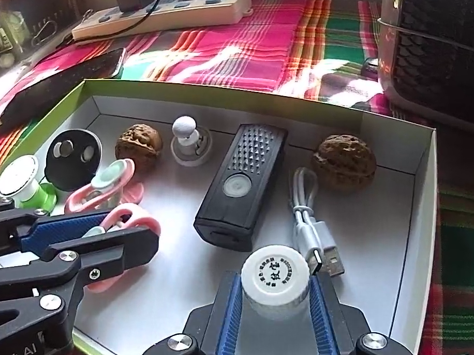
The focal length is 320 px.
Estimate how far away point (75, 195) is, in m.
0.147
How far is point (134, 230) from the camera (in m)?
0.128
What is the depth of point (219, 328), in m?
0.086
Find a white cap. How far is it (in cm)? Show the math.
Position in the image: (276, 273)
Opposite edges: (275, 245), (275, 320)
Size in the image = 320 - 245 = 75 px
True size ≈ 3.0 cm
Distance = focal length × true size / size in the image = 320 × 3.0 / 75 = 12.8 cm
